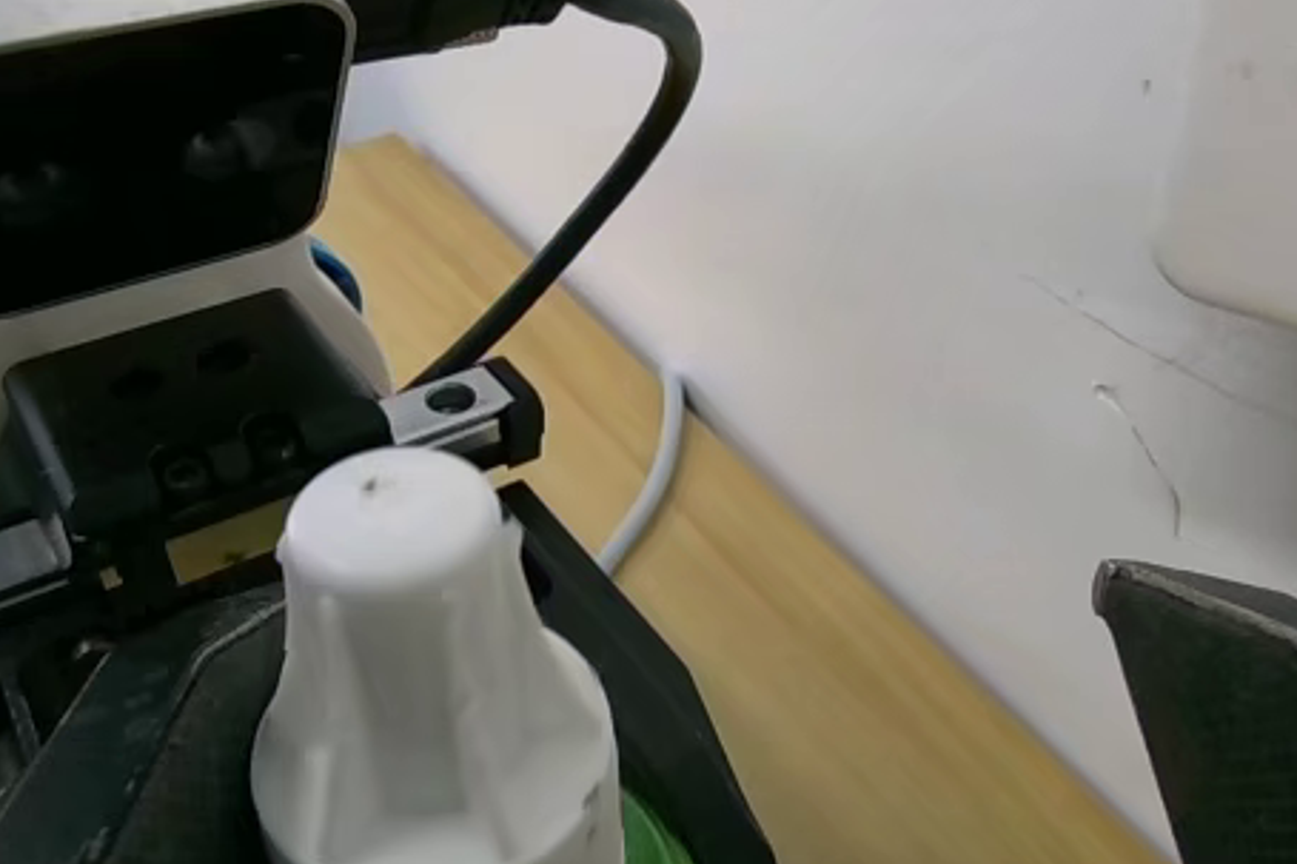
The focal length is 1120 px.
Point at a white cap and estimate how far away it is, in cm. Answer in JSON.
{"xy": [437, 754], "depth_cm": 7.3}
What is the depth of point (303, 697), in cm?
7.4
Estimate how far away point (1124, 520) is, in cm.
26.1
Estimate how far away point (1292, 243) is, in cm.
15.8
